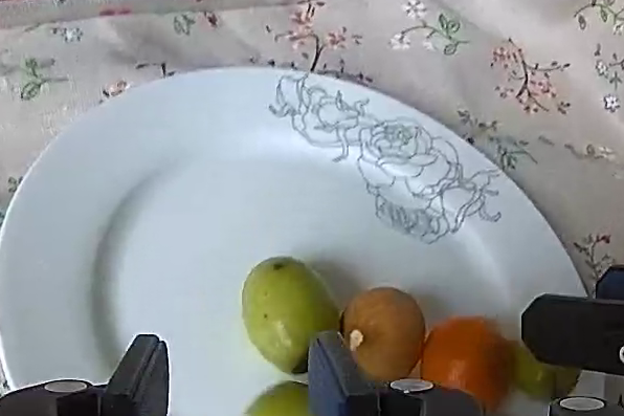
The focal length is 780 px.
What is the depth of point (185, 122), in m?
0.286
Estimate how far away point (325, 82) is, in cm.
31.3
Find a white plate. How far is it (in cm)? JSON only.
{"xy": [138, 224], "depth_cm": 25.6}
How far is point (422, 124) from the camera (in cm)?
31.0
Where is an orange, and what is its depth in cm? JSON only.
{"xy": [464, 351], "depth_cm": 21.7}
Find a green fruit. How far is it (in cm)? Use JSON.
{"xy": [290, 309], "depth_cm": 22.2}
